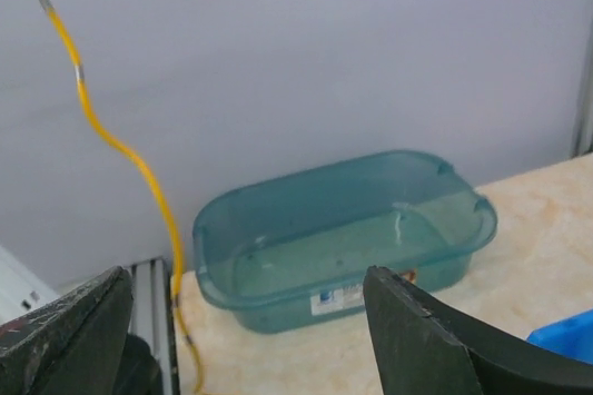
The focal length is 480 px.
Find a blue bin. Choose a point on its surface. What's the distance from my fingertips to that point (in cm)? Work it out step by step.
Where the fingertips would meet: pixel (250, 275), depth ≈ 14.9 cm
Blue bin: pixel (293, 234), depth ≈ 73.6 cm
Forward = object depth - fingertip depth = 73.6 - 14.9 = 58.7 cm
Right of the fingertips ≈ 5.0 cm
Down from the fingertips ≈ 1.8 cm
Straight-line distance = sqrt(forward^2 + right^2 + down^2) = sqrt(58.7^2 + 5.0^2 + 1.8^2) = 58.9 cm
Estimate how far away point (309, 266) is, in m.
0.676
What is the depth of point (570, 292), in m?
0.550
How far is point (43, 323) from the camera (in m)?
0.096
